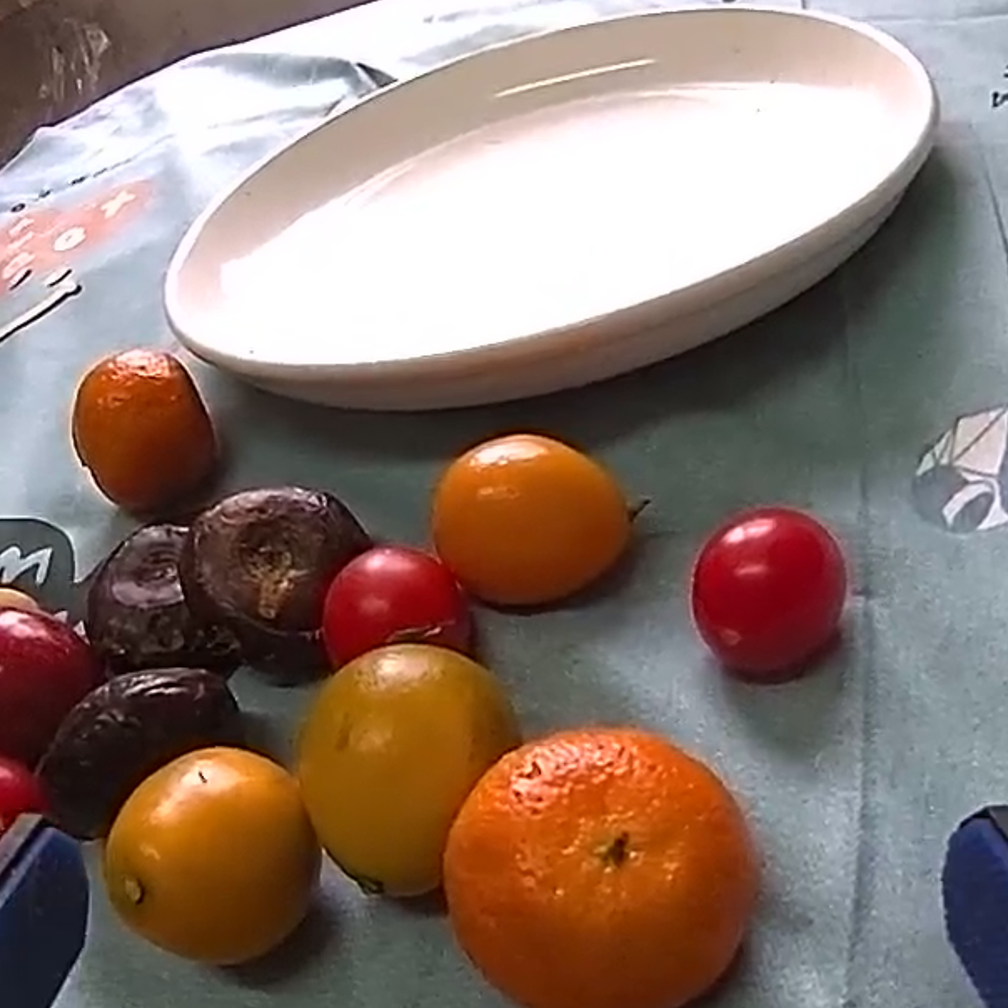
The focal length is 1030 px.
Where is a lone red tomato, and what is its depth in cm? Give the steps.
Position in the image: (771, 593)
Edge pixels: (769, 506), (769, 681)
Apparent size = 681 - 506 = 175 px
Real size ~ 3.1 cm
Depth = focal length * real size / apparent size = 1030 * 3.1 / 175 = 18.2 cm
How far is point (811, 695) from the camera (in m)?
0.175
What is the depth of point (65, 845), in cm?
10.4
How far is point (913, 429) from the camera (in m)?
0.214
